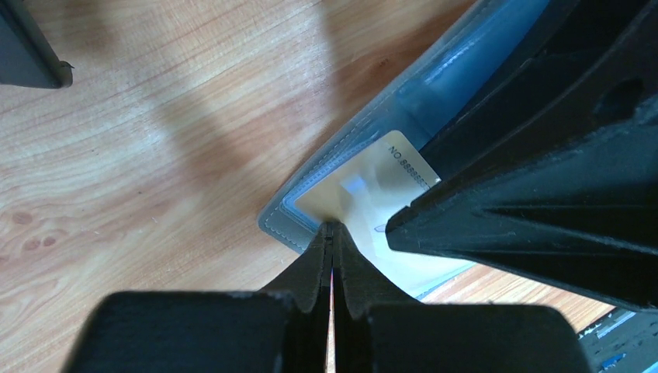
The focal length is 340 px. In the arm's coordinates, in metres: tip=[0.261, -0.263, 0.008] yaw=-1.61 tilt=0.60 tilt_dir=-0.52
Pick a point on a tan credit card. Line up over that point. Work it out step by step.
Tan credit card: pixel (387, 175)
Spot straight below the gripper: (329, 225)
Gap right in the picture ~ 0.019 m
Gap up in the picture ~ 0.028 m
Picture right, in the arm's axes = (cos(yaw), sin(yaw)) = (cos(-1.61), sin(-1.61)) = (-0.039, -0.999)
Picture up, in the arm's axes = (-sin(yaw), cos(yaw)) = (0.999, -0.039)
Move = gap right * picture right + gap up * picture up = 0.019 * (-0.039, -0.999) + 0.028 * (0.999, -0.039) = (0.027, -0.020) m
New position = tip + move = (0.261, -0.263) + (0.027, -0.020) = (0.288, -0.283) m
Length of the move = sqrt(0.027**2 + (-0.020)**2) = 0.034 m
Lined up before moving (within 0.02 m)? 0.034 >= 0.02, so no
